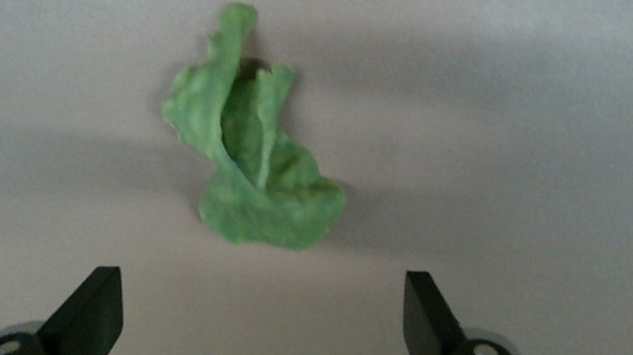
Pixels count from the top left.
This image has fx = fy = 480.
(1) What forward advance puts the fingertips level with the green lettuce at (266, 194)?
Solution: Looks like 61 millimeters.
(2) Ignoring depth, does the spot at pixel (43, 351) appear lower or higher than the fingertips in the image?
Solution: The spot at pixel (43, 351) is lower in the image.
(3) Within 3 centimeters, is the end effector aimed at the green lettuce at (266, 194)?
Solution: Yes
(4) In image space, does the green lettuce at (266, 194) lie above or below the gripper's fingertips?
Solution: In the picture, the green lettuce at (266, 194) is above the gripper's fingertips.
